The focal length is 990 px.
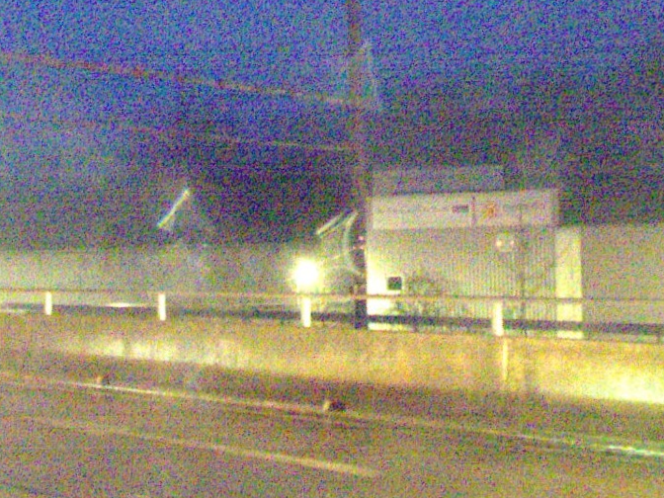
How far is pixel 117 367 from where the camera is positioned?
38.6ft

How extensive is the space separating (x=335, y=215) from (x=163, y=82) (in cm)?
2999

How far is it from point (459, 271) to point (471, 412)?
42.4 meters

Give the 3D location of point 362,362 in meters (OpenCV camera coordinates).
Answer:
(0.27, 1.06, 9.61)

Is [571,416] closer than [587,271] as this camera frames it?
Yes

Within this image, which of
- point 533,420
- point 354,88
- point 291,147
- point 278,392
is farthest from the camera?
point 354,88

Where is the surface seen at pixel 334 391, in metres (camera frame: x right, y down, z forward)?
(0.00, 1.37, 9.76)

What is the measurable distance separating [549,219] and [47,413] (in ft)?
142

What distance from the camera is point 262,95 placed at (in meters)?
26.7

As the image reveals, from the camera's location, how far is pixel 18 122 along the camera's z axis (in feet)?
65.3

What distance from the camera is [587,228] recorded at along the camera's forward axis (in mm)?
43877

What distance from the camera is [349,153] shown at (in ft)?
98.3

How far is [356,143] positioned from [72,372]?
62.5 feet

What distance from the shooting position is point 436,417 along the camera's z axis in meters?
8.95

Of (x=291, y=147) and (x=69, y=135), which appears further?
(x=291, y=147)

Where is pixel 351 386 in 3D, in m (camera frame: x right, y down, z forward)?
(0.17, 1.31, 9.75)

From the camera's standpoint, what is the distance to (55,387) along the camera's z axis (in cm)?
1223

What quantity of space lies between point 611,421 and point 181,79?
17610 millimetres

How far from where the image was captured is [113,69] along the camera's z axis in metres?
22.0

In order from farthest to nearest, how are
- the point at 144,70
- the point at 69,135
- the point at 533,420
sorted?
the point at 144,70
the point at 69,135
the point at 533,420

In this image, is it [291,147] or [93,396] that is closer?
[93,396]

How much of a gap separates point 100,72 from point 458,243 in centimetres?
3156

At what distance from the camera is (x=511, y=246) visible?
5409 cm
